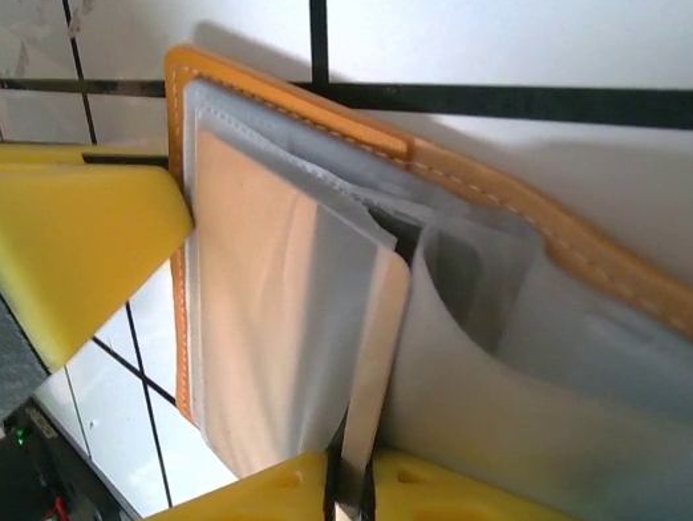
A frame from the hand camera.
Looking through the camera, the tan card at pixel 286,319 is about 0.092 meters away.
The segment joining the surface at 29,85 and the tan card at pixel 286,319 has a length of 0.153 meters.
The range offset of the surface at 195,387 beyond the surface at 23,223 is 0.055 meters.
The distance of the surface at 473,16 from the surface at 309,59 is about 0.031 meters.
The camera sees the surface at 29,85 at a depth of 0.183 meters.
